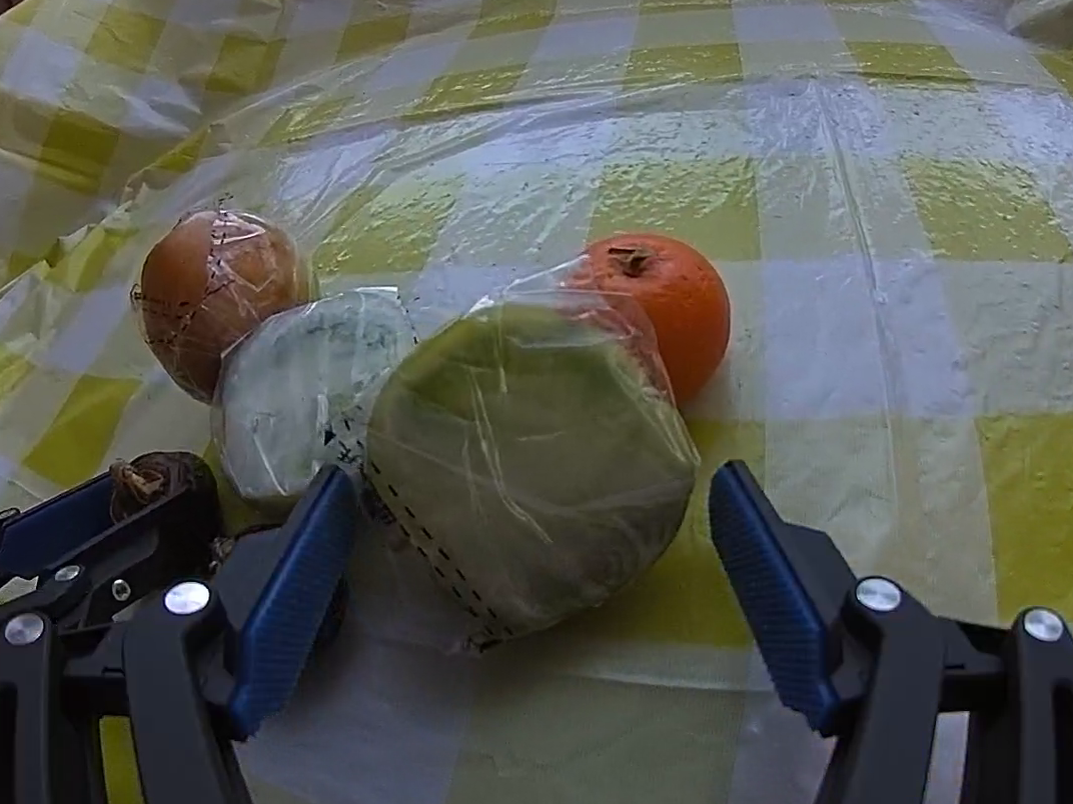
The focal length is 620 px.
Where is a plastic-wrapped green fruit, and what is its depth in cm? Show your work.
Pixel: (528, 457)
Edge pixels: (410, 539), (651, 380)
Size in the image = √((651 − 410)² + (539 − 380)²) = 289 px
Actual size ≈ 5.3 cm
Depth = focal length × actual size ÷ size in the image = 620 × 5.3 ÷ 289 = 11.4 cm
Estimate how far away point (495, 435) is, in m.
0.11
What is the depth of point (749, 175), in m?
0.21
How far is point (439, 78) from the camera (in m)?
0.34
